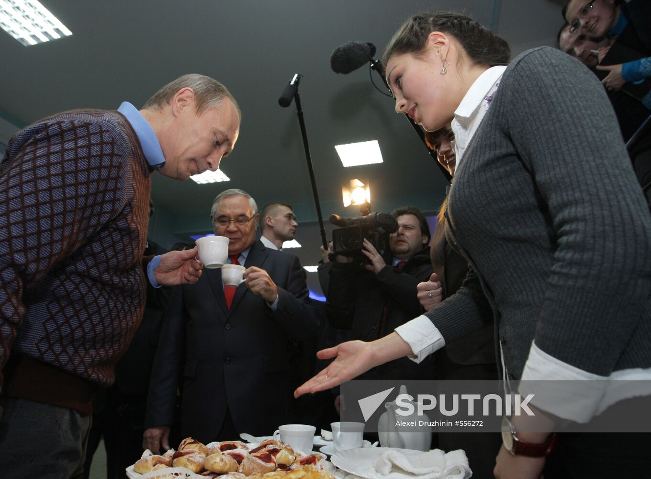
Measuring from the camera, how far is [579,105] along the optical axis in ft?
1.78

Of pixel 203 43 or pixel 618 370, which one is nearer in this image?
pixel 618 370

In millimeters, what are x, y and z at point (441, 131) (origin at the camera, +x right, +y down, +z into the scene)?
(390, -363, 1449)

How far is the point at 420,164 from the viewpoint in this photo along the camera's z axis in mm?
5539

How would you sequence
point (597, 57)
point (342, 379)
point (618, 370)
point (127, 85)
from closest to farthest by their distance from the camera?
1. point (618, 370)
2. point (342, 379)
3. point (597, 57)
4. point (127, 85)

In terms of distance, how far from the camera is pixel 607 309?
473 millimetres

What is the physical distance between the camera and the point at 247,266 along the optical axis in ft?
7.11

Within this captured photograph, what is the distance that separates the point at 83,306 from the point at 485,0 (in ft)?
10.3

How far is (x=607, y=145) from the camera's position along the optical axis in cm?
51

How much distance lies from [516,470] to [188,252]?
1.19 metres

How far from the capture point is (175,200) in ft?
22.4

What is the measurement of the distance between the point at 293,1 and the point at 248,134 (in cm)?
192

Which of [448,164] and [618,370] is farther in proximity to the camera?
[448,164]

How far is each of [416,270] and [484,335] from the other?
1.04 meters

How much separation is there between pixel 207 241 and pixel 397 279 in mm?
986

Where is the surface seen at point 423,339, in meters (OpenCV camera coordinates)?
(0.21, 0.21, 0.91)

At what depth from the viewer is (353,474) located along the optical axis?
2.68 ft

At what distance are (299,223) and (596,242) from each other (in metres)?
6.44

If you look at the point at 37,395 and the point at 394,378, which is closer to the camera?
the point at 37,395

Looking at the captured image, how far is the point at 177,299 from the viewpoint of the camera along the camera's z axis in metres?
1.99

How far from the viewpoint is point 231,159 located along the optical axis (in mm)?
5434

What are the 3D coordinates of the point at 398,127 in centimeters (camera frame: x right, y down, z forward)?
(81, -124, 474)

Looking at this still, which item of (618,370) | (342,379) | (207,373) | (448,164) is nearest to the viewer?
(618,370)
